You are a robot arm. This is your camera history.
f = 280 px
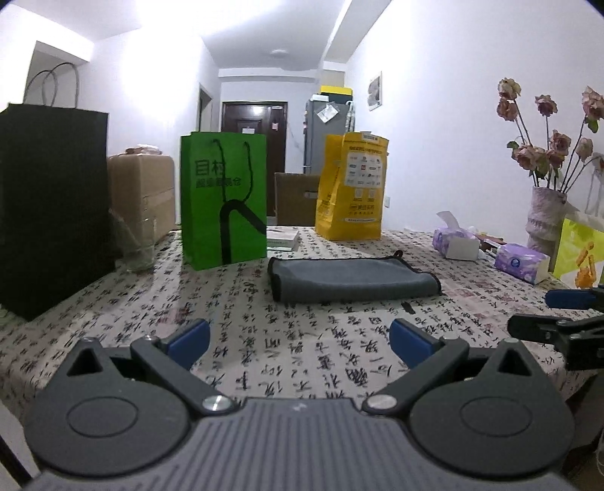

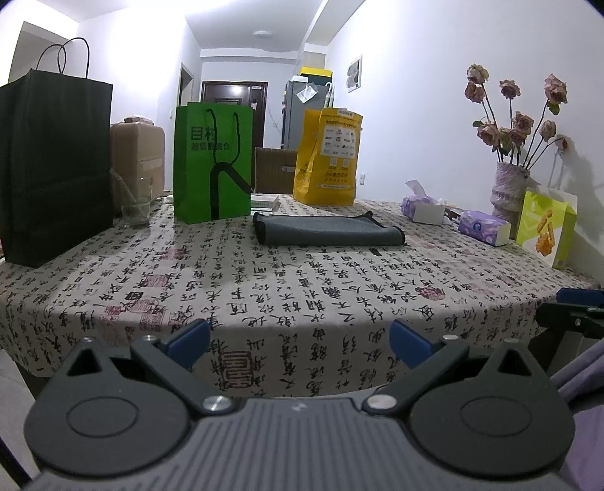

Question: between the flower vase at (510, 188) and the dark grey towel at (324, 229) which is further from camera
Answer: The flower vase

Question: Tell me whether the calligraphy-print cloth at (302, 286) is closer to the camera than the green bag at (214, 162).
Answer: Yes

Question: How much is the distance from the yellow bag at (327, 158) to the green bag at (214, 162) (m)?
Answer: 0.36 m

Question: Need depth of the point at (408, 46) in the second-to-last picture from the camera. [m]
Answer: 1.52 m

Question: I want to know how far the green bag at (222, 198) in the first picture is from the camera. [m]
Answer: 0.52 m

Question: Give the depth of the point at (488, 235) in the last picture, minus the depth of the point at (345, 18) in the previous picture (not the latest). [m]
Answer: -1.44 m

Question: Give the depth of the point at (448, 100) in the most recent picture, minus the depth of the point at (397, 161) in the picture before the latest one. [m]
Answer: -0.84 m

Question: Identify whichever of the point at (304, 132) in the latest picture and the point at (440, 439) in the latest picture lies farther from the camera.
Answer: The point at (304, 132) in the latest picture

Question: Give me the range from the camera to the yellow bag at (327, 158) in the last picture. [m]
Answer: 0.80 m

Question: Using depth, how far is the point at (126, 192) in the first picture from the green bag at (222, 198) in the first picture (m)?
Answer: 0.22 m

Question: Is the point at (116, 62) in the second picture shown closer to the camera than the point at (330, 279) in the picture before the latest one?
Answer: No

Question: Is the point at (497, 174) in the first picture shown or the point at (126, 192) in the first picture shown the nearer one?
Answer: The point at (126, 192) in the first picture shown

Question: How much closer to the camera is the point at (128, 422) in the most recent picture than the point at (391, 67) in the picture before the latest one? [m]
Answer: 1.80 m

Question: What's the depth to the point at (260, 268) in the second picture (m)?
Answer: 0.39 m

